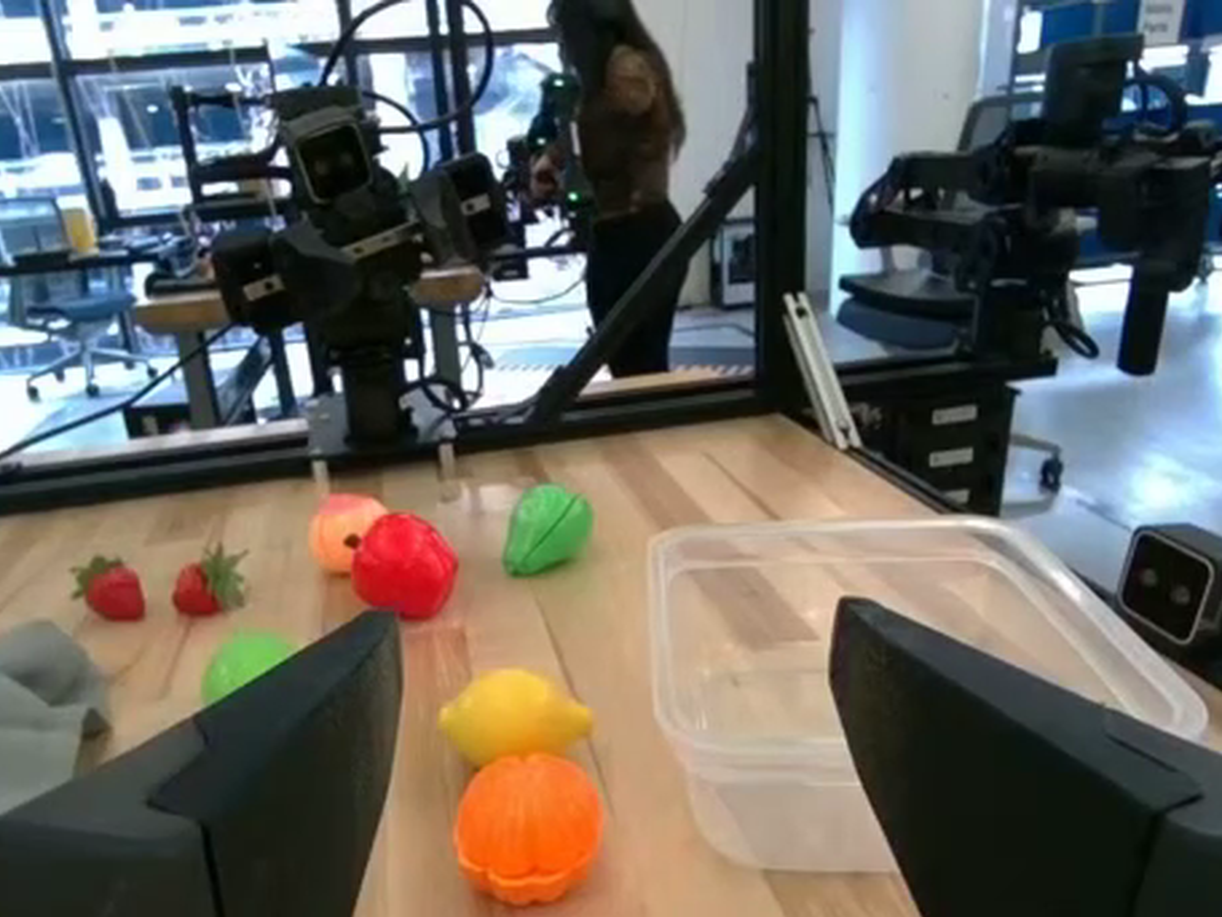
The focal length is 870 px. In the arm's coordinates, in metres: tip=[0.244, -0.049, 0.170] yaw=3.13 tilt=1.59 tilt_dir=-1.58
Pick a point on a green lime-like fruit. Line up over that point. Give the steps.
Green lime-like fruit: pixel (556, 513)
Spot straight below the gripper: below the picture
Gap right in the picture ≈ -0.006 m
Gap up in the picture ≈ 0.399 m
Picture right, in the arm's axes = (cos(yaw), sin(yaw)) = (cos(3.13), sin(3.13)) = (-1.000, 0.012)
Picture up, in the arm's axes = (-sin(yaw), cos(yaw)) = (-0.012, -1.000)
Move = gap right × picture right + gap up × picture up = -0.006 × (-1.000, 0.012) + 0.399 × (-0.012, -1.000) = (0.001, -0.399) m
Goal = tip + move = (0.244, -0.049) + (0.001, -0.399) = (0.245, -0.448) m
Distance to move = √(0.001² + (-0.399)²) = 0.399 m
Lined up before the move (within 0.02 m)? 0.399 ≥ 0.02, so no
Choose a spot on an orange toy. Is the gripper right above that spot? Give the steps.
Orange toy: pixel (531, 816)
Spot straight below the gripper: below the picture
Gap right in the picture ≈ -0.021 m
Gap up in the picture ≈ 0.146 m
Picture right, in the arm's axes = (cos(yaw), sin(yaw)) = (cos(3.13), sin(3.13)) = (-1.000, 0.012)
Picture up, in the arm's axes = (-sin(yaw), cos(yaw)) = (-0.012, -1.000)
Move = gap right × picture right + gap up × picture up = -0.021 × (-1.000, 0.012) + 0.146 × (-0.012, -1.000) = (0.019, -0.146) m
Goal = tip + move = (0.244, -0.049) + (0.019, -0.146) = (0.263, -0.195) m
Distance to move = √(0.019² + (-0.146)²) = 0.147 m
Lined up (within 0.02 m)? 0.147 ≥ 0.02, so no
